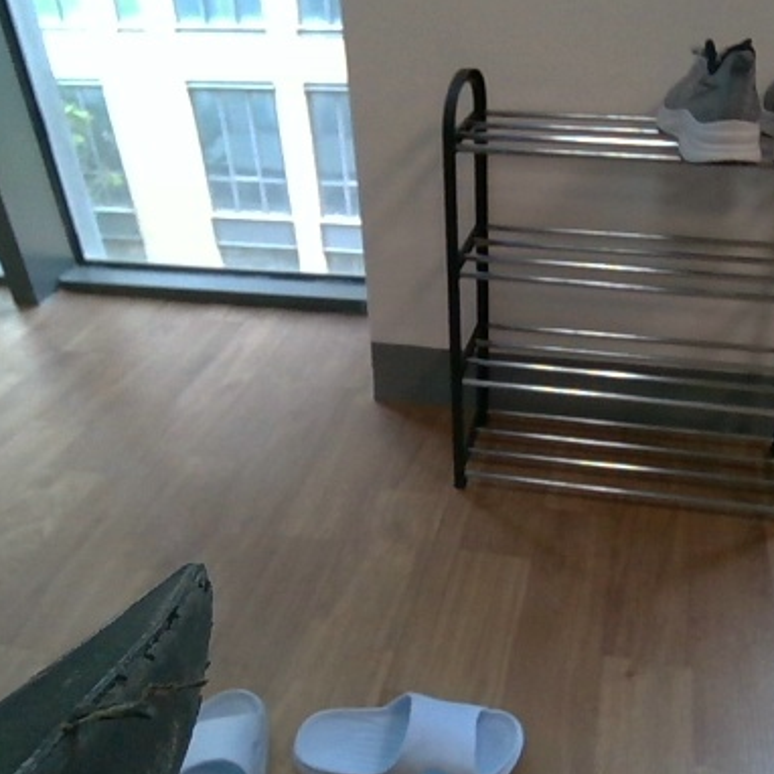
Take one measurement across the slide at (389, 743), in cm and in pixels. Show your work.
Real size ≈ 22.0 cm
Edge pixels: (300, 729), (516, 763)
Size in pixels = √((516 - 300)² + (763 - 729)²) = 219 px
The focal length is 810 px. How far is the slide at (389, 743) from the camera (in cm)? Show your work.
Distance = focal length × real size / size in pixels = 810 × 22.0 / 219 = 81.4 cm
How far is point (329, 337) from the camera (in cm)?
152.6
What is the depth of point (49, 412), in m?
1.326
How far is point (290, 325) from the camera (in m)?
1.567
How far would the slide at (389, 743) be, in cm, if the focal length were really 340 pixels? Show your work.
Distance = focal length × real size / size in pixels = 340 × 22.0 / 219 = 34.2 cm
